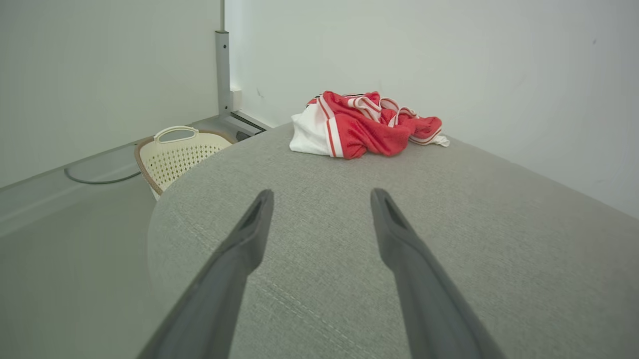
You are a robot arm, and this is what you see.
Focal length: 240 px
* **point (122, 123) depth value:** 28.2 inches
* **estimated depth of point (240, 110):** 40.2 inches
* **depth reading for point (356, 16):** 26.0 inches
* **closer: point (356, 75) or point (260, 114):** point (356, 75)
